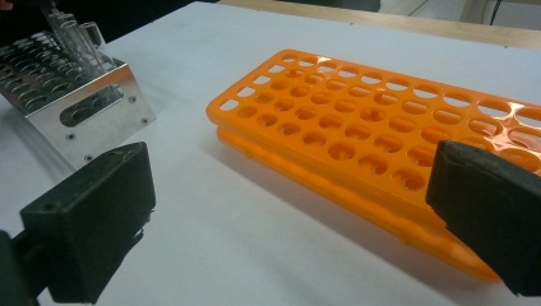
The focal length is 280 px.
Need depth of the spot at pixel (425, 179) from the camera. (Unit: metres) Estimated at 0.162 metres.
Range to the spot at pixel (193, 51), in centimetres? Looks like 44.9 centimetres.
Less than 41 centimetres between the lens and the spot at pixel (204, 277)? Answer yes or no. yes
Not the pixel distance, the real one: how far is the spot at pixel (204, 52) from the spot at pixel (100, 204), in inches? About 16.5 inches apart.
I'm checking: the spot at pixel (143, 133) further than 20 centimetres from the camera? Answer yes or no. yes
